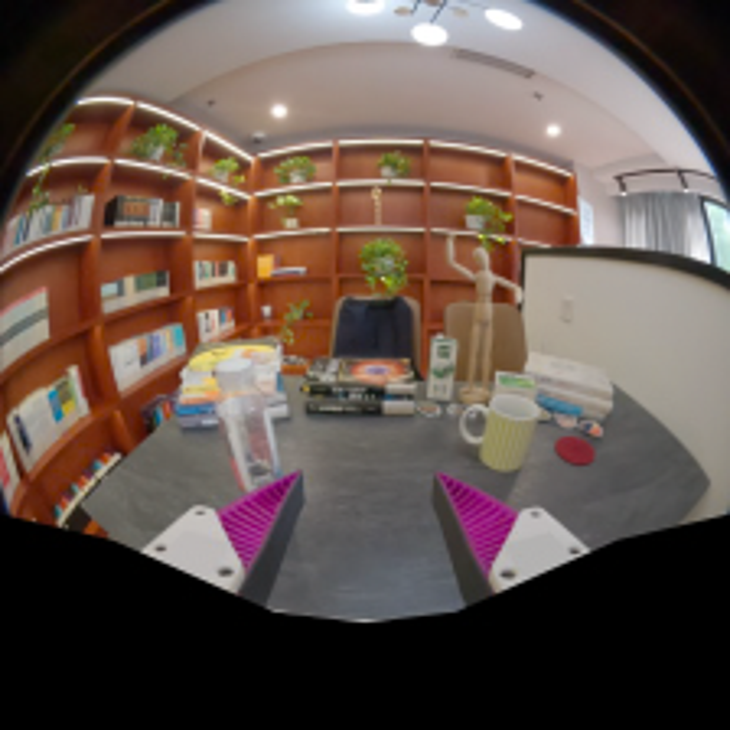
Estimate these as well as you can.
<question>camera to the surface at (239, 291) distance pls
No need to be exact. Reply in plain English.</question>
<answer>Roughly 2.6 meters.</answer>
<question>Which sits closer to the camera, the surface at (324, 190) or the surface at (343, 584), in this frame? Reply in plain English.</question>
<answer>The surface at (343, 584) is nearer.</answer>
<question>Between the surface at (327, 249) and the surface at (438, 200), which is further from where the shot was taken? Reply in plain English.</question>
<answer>The surface at (327, 249) is farther.</answer>
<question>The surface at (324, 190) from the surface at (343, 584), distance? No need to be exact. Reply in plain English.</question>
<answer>I'd say 2.8 meters.</answer>
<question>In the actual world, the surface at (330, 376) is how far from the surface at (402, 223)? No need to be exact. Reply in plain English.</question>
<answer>I'd say 2.2 meters.</answer>
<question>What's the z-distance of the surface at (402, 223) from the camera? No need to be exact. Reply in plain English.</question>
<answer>Looks like 2.3 meters.</answer>
